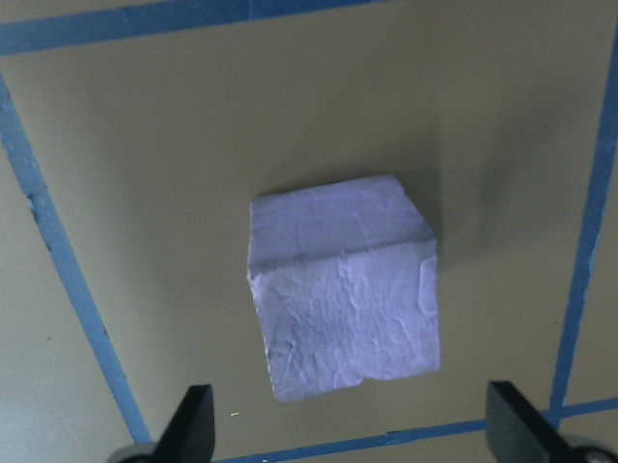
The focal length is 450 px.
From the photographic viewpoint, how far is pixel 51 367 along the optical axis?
22.2 centimetres

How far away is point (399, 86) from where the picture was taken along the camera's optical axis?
17.4 cm

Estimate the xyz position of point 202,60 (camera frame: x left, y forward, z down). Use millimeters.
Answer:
(41, 164, -62)

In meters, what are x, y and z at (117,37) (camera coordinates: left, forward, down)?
(0.070, 0.159, -0.068)

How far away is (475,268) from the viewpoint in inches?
8.49

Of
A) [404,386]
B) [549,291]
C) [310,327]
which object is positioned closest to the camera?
[310,327]

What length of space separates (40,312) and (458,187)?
19.9cm

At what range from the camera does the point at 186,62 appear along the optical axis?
16.4 cm

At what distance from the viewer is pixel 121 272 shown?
201mm

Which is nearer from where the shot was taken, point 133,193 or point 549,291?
point 133,193

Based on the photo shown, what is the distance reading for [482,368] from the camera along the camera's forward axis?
0.807 ft

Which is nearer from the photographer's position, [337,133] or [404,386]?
[337,133]

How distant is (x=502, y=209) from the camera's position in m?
0.202

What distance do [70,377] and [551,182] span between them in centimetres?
25.1

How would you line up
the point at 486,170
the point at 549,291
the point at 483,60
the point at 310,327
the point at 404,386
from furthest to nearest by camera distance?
the point at 404,386
the point at 549,291
the point at 486,170
the point at 483,60
the point at 310,327

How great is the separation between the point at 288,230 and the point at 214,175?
0.047 meters

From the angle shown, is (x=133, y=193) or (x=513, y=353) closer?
(x=133, y=193)

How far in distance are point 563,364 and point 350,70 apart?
0.662 ft

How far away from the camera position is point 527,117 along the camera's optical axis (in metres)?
0.184

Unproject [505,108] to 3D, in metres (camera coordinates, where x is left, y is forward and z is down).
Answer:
(-0.078, 0.181, -0.049)

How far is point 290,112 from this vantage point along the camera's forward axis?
0.175 metres

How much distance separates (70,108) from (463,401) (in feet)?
0.806
